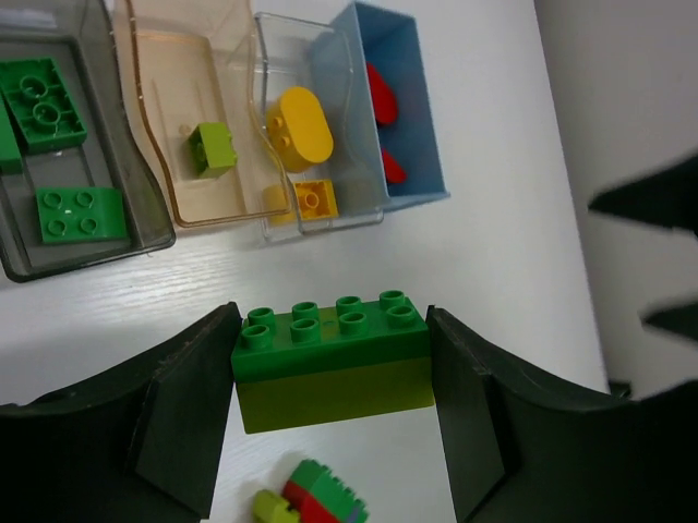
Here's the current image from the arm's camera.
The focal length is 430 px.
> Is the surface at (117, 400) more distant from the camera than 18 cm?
No
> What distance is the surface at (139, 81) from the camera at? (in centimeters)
26.1 cm.
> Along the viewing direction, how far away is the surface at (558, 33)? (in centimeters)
70.5 cm.
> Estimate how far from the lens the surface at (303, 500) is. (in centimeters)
31.6 cm from the camera.
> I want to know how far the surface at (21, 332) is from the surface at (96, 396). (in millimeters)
I get 233 mm.
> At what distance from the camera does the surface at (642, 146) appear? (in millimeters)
Depth: 642 mm.
